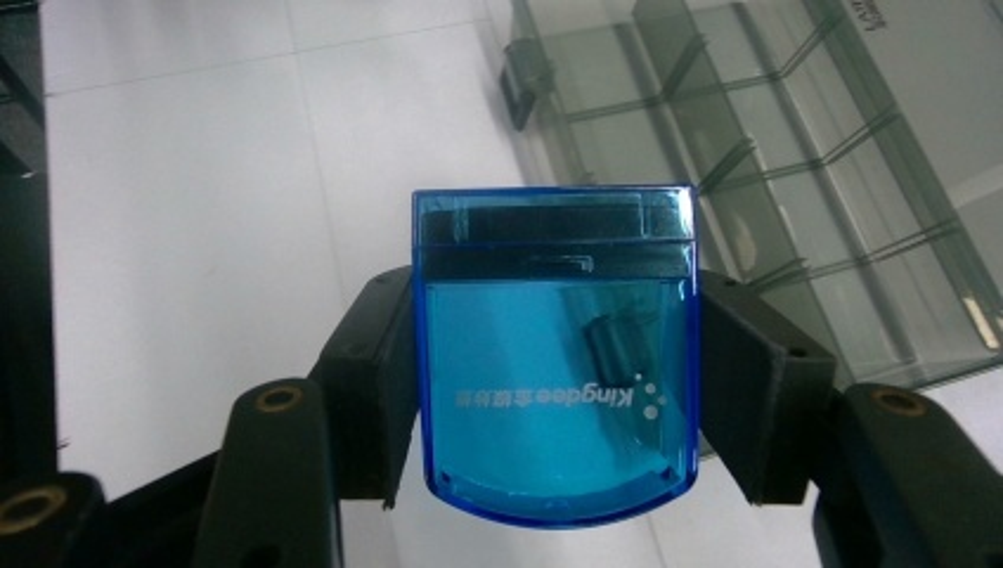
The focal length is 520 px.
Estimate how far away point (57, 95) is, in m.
0.220
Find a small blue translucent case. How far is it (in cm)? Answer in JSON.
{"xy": [554, 268], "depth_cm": 8.2}
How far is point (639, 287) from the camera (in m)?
0.081
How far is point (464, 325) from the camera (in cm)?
8.2
